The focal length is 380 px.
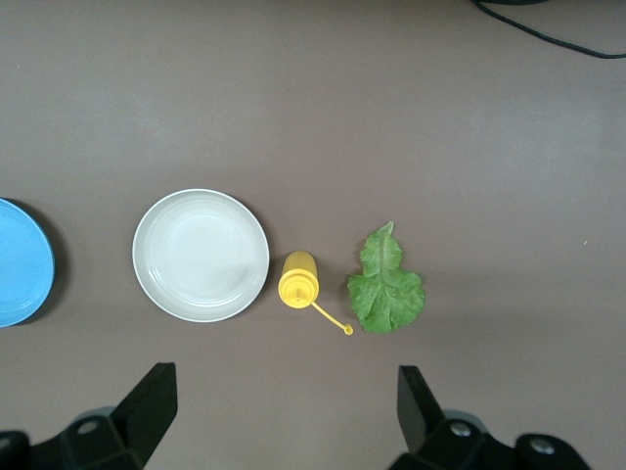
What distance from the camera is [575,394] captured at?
62.3cm

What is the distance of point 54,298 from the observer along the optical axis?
578 mm

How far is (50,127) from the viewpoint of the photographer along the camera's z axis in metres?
0.543

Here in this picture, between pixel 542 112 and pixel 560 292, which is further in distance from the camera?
pixel 560 292

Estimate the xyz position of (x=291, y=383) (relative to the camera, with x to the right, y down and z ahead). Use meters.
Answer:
(-0.038, 0.236, 0.608)

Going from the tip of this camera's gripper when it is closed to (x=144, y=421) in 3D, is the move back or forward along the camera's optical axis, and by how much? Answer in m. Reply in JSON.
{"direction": "back", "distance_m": 0.042}

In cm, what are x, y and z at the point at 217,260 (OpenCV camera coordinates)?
(-14.7, 3.7, 56.9)

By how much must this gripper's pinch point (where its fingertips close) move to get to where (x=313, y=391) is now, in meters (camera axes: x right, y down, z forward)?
(0.008, 0.190, 0.447)

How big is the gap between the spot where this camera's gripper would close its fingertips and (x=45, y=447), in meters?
0.087

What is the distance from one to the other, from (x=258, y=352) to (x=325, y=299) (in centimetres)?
13.6

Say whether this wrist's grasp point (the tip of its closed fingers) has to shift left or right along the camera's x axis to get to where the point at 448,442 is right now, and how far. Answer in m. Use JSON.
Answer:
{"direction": "right", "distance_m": 0.046}

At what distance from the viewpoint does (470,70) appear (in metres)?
0.549

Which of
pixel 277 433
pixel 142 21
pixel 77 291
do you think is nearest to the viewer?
pixel 142 21

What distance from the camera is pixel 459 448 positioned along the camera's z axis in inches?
3.81

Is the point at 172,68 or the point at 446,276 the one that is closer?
the point at 172,68

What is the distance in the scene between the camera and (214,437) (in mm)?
616

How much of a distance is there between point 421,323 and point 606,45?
1.614 feet

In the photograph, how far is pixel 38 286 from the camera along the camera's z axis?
559mm

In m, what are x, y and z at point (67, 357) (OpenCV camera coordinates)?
(-0.390, 0.191, 0.591)

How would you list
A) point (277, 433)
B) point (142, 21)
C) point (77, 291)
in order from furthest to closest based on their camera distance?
point (277, 433)
point (77, 291)
point (142, 21)

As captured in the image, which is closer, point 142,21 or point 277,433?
point 142,21

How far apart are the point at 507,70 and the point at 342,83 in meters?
0.242

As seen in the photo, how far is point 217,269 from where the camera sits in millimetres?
571

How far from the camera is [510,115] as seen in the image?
55.9cm

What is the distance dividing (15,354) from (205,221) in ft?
1.224

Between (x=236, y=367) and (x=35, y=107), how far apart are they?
0.486 m

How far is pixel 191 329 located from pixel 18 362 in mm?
279
